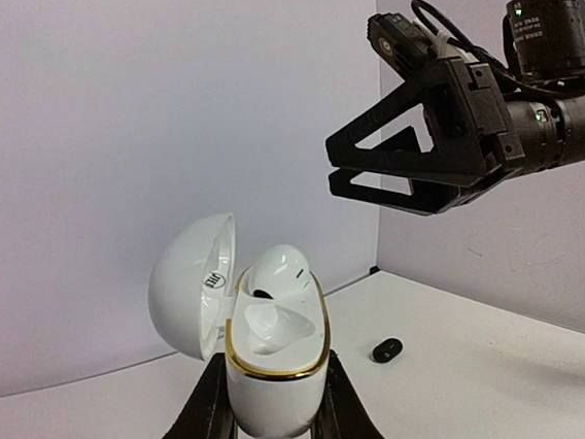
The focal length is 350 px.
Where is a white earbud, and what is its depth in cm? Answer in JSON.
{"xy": [280, 275], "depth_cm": 9.0}
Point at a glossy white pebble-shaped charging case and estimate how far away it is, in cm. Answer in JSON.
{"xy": [276, 337], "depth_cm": 7.2}
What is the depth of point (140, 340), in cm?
57.7
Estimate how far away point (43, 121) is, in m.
0.440
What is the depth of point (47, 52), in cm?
42.5
